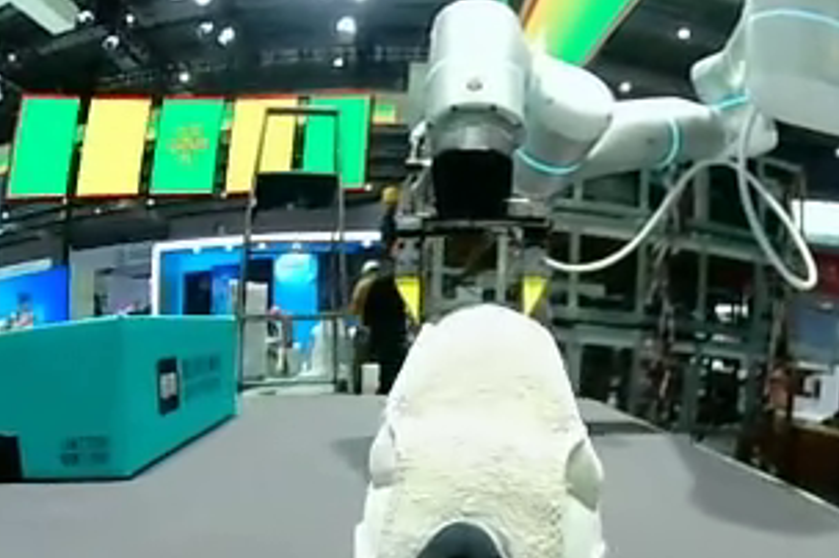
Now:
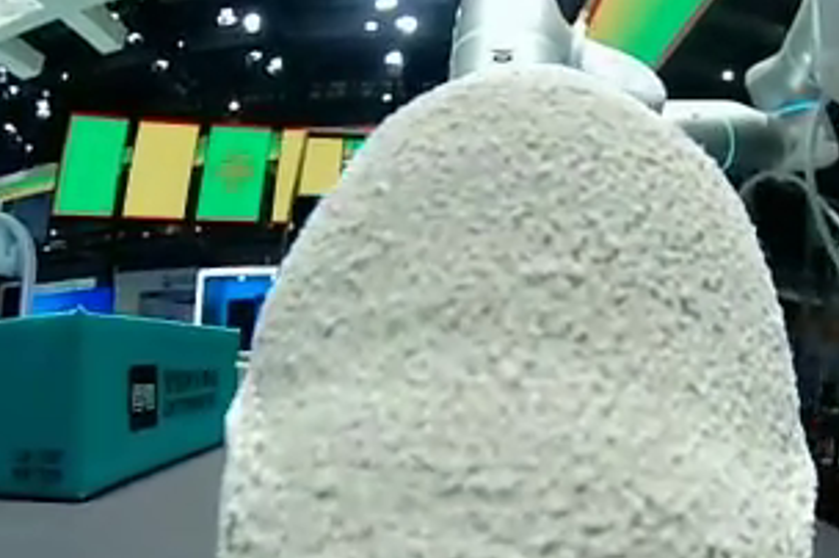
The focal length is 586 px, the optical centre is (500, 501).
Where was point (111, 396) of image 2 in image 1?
[145, 386]
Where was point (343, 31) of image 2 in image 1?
out of view
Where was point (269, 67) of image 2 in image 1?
[220, 38]
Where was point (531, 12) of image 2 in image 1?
[500, 39]
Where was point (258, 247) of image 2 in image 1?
[212, 217]
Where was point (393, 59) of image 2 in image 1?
[345, 26]
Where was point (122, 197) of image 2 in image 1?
[75, 176]
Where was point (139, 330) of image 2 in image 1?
[164, 327]
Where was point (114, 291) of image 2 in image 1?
[69, 270]
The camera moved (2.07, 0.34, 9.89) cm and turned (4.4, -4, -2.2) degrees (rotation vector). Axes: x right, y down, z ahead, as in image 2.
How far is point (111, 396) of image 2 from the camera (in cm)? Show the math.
In image 1: (145, 386)
Lens distortion: too large to triangulate
Depth by eye ≈ 38.3 cm
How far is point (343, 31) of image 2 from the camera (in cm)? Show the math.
In image 1: out of view, so can't triangulate
Depth by eye ≈ 387.2 cm
